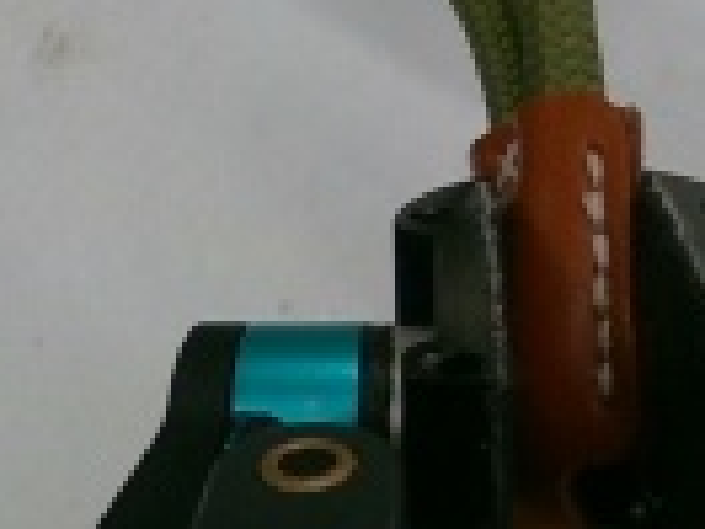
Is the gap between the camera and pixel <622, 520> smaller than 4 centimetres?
No
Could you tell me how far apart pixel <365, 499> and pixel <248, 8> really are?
22.7 centimetres
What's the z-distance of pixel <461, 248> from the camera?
9.2 centimetres
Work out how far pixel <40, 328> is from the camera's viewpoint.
25.6 centimetres
